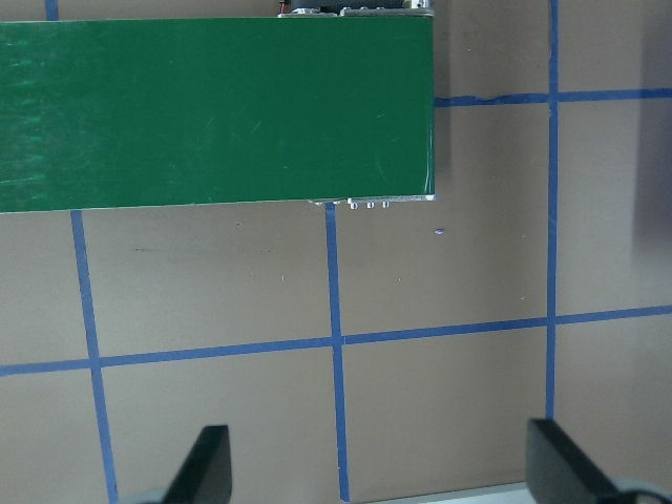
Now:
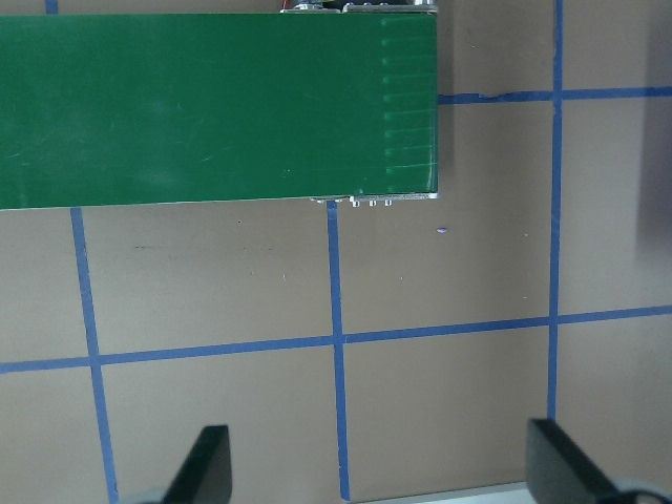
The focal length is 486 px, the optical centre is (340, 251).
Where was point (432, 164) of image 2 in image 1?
[429, 166]
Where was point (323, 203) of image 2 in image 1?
[322, 205]
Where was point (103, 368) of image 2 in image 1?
[103, 370]
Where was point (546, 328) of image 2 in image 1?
[544, 328]
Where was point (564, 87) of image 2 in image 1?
[560, 89]
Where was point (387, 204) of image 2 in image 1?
[385, 205]
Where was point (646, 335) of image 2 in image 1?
[643, 335]
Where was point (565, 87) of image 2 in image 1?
[561, 89]
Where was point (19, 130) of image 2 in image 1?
[20, 134]
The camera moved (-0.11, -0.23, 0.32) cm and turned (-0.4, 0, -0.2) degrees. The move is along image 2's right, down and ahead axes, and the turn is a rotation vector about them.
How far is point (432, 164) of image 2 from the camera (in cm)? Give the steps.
Match in image 1: (429, 166)
Lens distortion: small
Without the rotation = (429, 166) rotated by (0.4, 0, 0.2) degrees = (429, 163)
Shift in x = 429 - 432 = -3 px, too small to triangulate
Depth by eye ≈ 42.1 cm
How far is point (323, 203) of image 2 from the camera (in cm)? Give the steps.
Match in image 1: (322, 205)
Lens distortion: small
Without the rotation = (322, 205) rotated by (0.4, 0, 0.2) degrees = (322, 202)
Shift in x = 322 - 323 = -1 px, too small to triangulate
Depth by eye ≈ 48.6 cm
